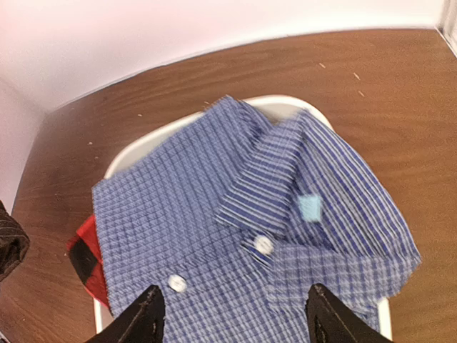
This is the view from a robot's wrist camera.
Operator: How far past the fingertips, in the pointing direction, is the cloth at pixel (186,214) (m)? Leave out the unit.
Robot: 0.114
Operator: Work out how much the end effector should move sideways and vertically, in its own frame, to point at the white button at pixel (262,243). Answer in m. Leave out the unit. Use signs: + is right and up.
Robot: (+0.021, -0.036)
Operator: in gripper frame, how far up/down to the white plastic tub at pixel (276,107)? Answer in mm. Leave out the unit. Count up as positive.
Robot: +49
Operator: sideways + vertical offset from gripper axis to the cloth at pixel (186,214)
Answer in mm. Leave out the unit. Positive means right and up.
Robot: (-42, -33)
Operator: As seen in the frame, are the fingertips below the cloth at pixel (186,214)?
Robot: yes
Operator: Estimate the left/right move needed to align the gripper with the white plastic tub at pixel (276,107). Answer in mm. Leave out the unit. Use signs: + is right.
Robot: +44
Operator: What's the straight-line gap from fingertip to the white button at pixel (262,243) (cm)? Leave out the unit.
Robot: 9.0
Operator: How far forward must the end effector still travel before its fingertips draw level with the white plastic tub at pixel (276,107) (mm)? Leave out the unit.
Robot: 186
